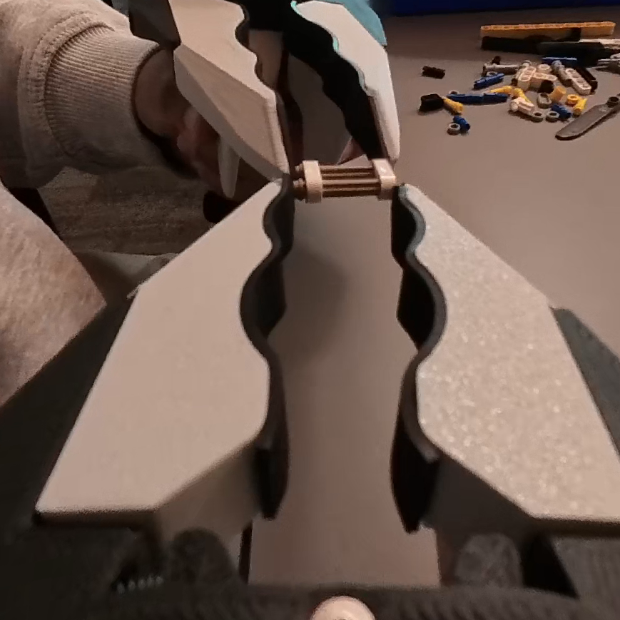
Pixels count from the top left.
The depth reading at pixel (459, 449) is 7 centimeters.
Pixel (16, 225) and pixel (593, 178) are 28 centimeters apart.
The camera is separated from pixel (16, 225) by 21 centimeters.
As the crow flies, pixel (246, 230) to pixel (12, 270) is 13 centimeters.
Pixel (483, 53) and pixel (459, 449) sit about 42 centimeters from each other.
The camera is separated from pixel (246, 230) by 11 centimeters.
